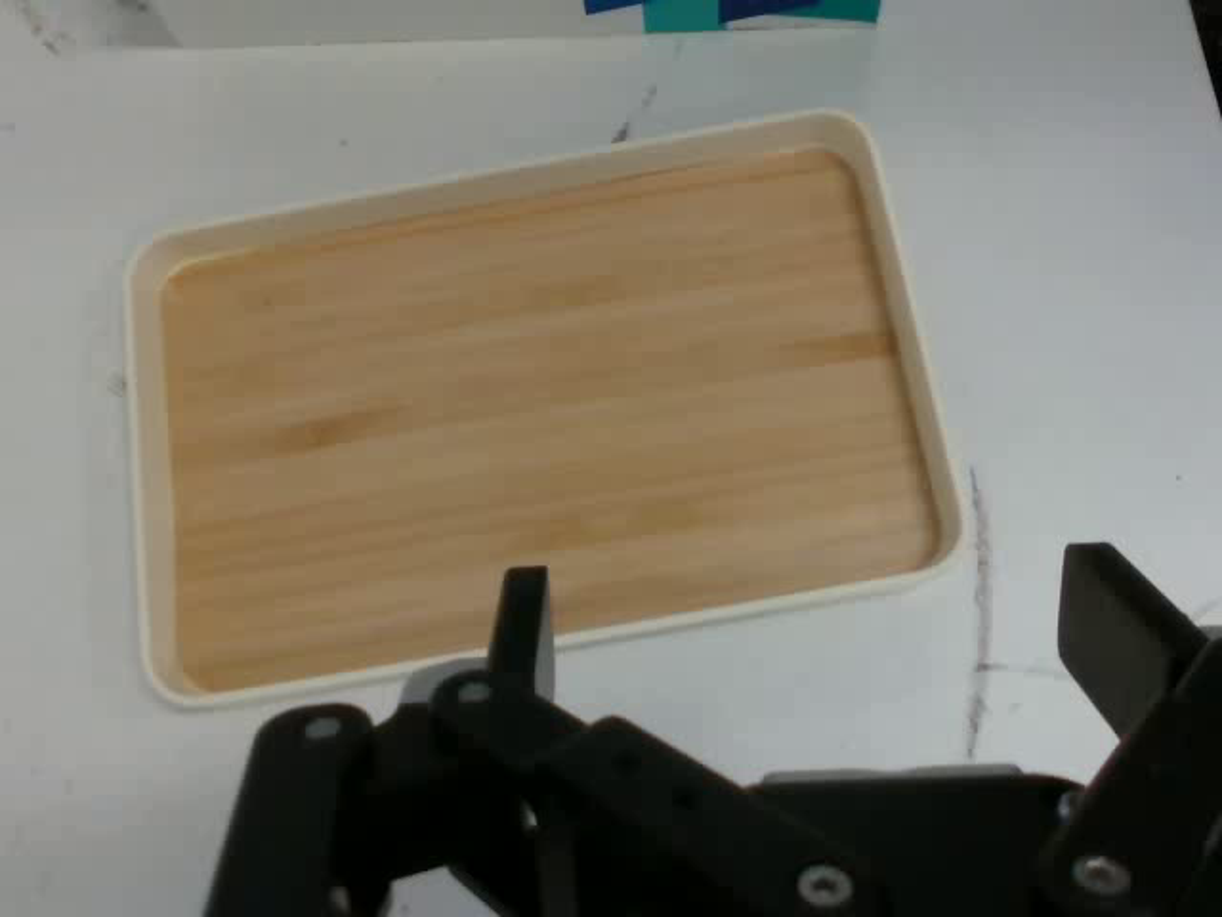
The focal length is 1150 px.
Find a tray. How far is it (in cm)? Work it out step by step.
Position in the image: (533, 411)
Edges: (139, 484), (915, 334)
Span in the image = √((915 - 139)² + (484 - 334)²) = 790 px
Physical span ≈ 29.8 cm
Distance from the camera = focal length × physical span / span in the image = 1150 × 29.8 / 790 = 43.4 cm
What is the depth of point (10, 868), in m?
0.412
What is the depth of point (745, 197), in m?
0.462
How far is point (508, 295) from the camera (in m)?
0.457
